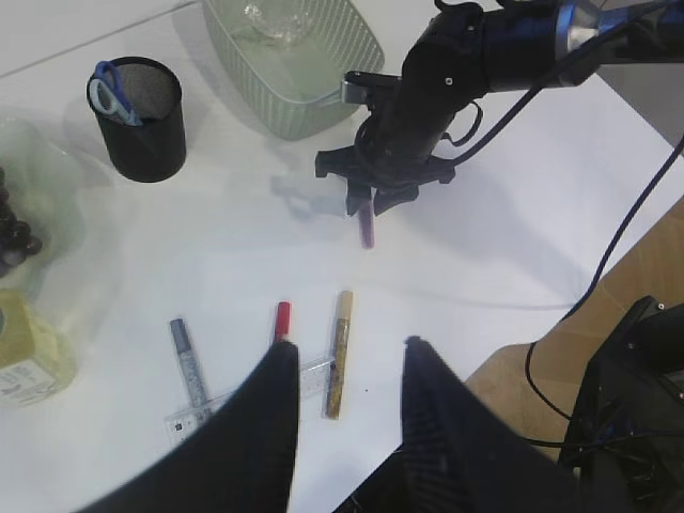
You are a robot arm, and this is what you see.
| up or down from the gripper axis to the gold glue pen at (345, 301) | down |
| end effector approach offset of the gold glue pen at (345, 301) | 39.6 cm |
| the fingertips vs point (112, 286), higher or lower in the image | lower |
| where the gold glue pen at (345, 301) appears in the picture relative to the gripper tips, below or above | above |
